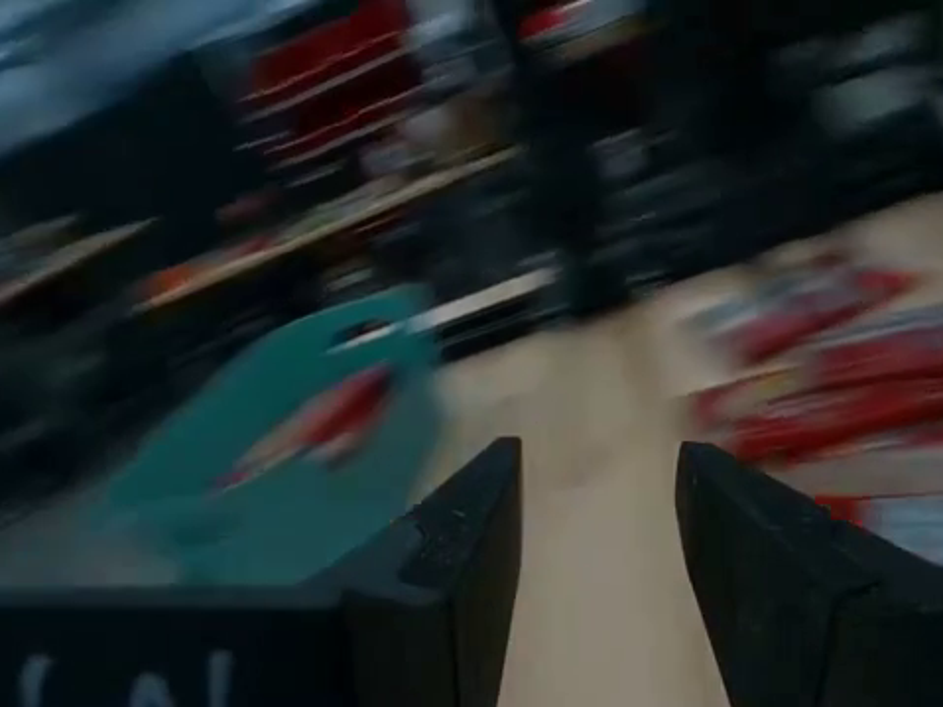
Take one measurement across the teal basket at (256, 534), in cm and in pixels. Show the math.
Physical size: about 25.2 cm
Edge pixels: (164, 554), (434, 347)
Size in the image = sqrt((434 - 164)^2 + (554 - 347)^2) = 340 px
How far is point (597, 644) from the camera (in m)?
0.330
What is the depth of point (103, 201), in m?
3.367
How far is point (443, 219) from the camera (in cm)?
301.9
